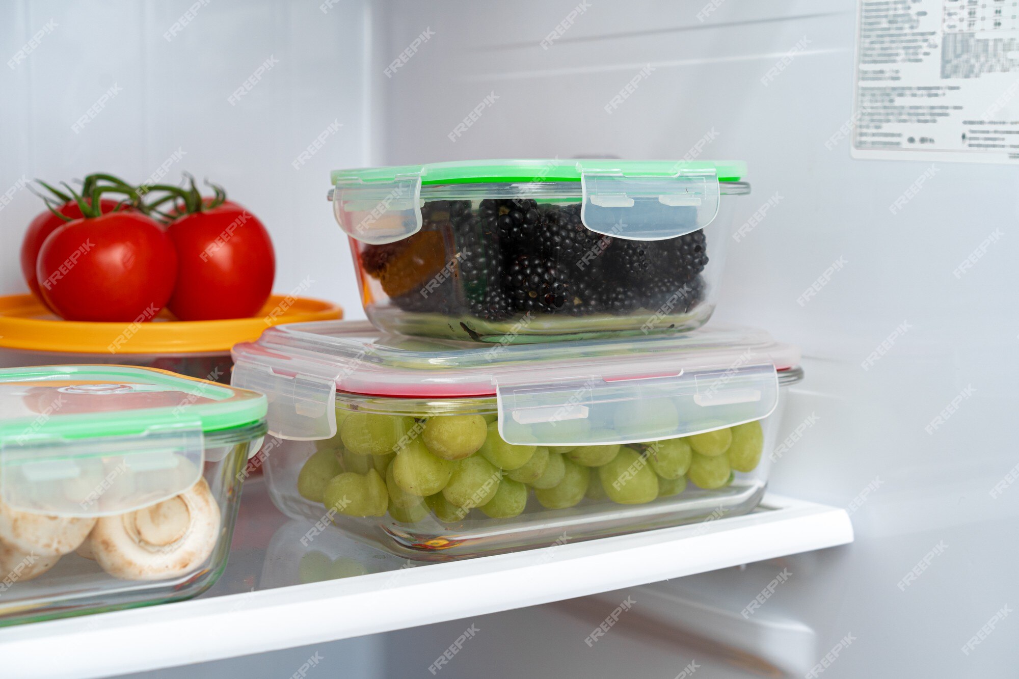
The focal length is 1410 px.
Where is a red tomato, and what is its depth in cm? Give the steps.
Pixel: (107, 268)
Edge pixels: (35, 274), (176, 262)
Size in pixels = sqrt((176 - 35)^2 + (274 - 262)^2) = 142 px
Actual size ≈ 6.3 cm
Distance = focal length * actual size / size in pixels = 1410 * 6.3 / 142 = 62.6 cm
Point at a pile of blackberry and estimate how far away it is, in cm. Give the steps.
Pixel: (551, 263)
Edge pixels: (361, 257), (701, 278)
Size in pixels = sqrt((701 - 361)^2 + (278 - 257)^2) = 341 px
Actual size ≈ 13.3 cm
Distance = focal length * actual size / size in pixels = 1410 * 13.3 / 341 = 55.0 cm
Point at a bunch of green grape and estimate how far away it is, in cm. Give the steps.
Pixel: (501, 468)
Edge pixels: (297, 476), (758, 460)
Size in pixels = sqrt((758 - 297)^2 + (476 - 460)^2) = 461 px
Actual size ≈ 17.8 cm
Distance = focal length * actual size / size in pixels = 1410 * 17.8 / 461 = 54.4 cm
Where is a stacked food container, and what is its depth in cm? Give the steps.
Pixel: (521, 360)
Edge pixels: (236, 384), (790, 348)
Size in pixels = sqrt((790 - 236)^2 + (384 - 348)^2) = 555 px
Actual size ≈ 21.9 cm
Distance = focal length * actual size / size in pixels = 1410 * 21.9 / 555 = 55.6 cm
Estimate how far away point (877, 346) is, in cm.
59.9
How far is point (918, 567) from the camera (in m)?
0.581
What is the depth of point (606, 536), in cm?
56.5
